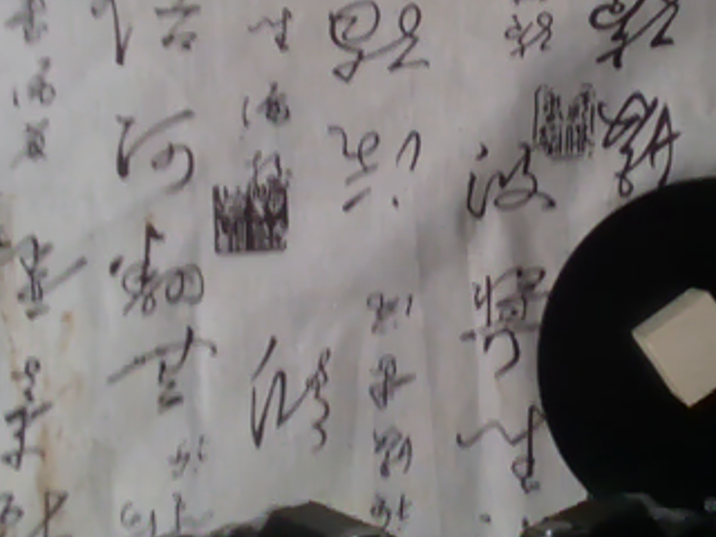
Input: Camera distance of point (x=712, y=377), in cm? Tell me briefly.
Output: Measured from the camera, point (x=712, y=377) is 36.5 centimeters away.
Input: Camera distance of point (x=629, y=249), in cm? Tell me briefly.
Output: Measured from the camera, point (x=629, y=249) is 39.3 centimeters away.
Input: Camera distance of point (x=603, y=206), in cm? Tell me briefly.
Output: Measured from the camera, point (x=603, y=206) is 41.7 centimeters away.
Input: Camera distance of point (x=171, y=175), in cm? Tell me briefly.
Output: Measured from the camera, point (x=171, y=175) is 43.4 centimeters away.
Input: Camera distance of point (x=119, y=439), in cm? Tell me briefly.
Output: Measured from the camera, point (x=119, y=439) is 44.0 centimeters away.
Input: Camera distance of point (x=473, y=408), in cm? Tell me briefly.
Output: Measured from the camera, point (x=473, y=408) is 42.3 centimeters away.
